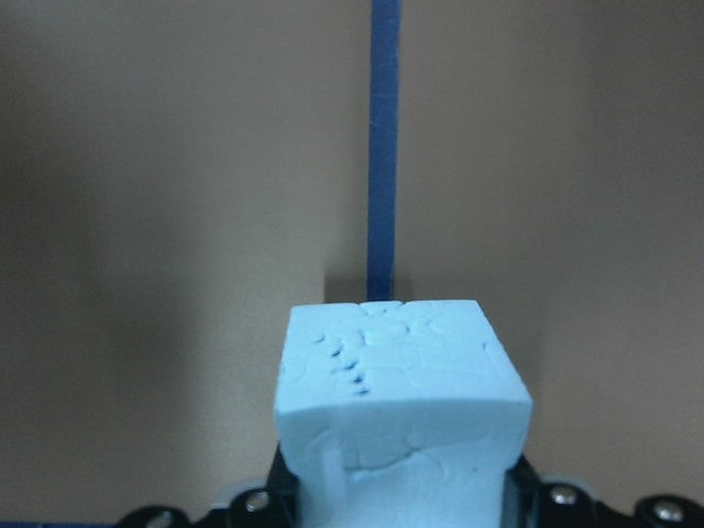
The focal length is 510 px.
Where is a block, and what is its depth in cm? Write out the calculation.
Location: (402, 407)
Opposite edges: (275, 414), (529, 414)
Size in the image = 529 - 275 = 254 px
Real size ≈ 6.0 cm
Distance from the camera = focal length · real size / size in the image = 510 · 6.0 / 254 = 12.0 cm
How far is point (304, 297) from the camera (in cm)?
18.4
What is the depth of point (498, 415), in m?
0.120
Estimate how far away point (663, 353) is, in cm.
18.4
